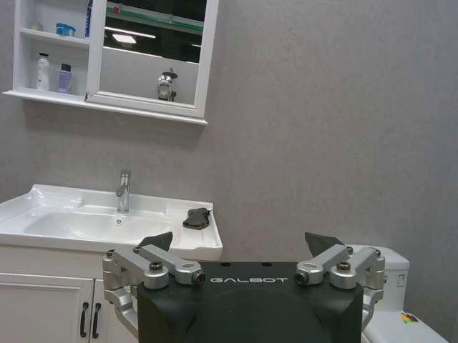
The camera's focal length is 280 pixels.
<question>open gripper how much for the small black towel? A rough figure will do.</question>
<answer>8 cm.</answer>
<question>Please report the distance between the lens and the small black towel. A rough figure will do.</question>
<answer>111 cm.</answer>
